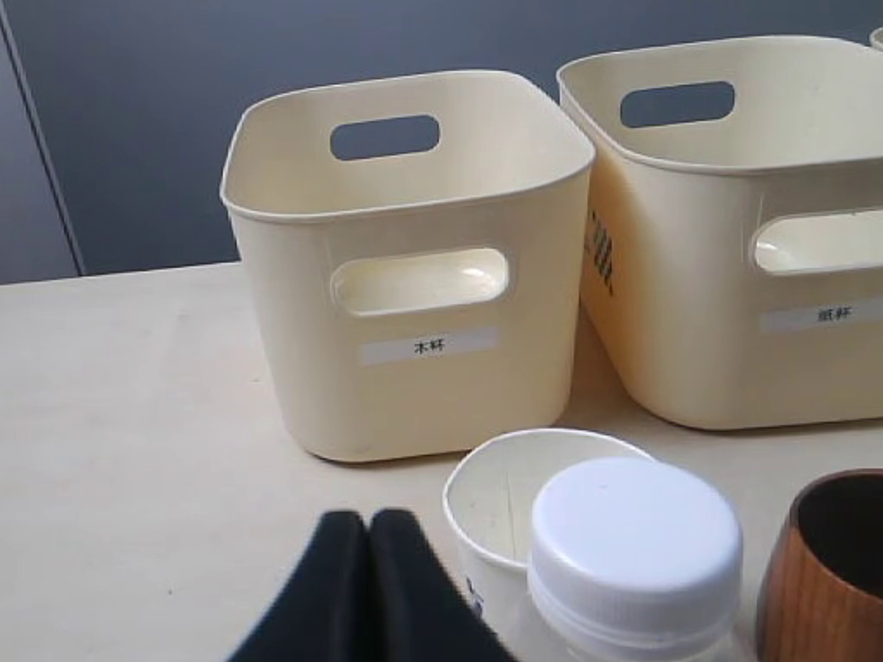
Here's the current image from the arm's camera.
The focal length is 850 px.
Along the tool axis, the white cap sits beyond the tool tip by 8.8 centimetres.
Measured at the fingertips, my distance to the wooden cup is 21.3 centimetres.
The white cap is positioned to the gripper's right.
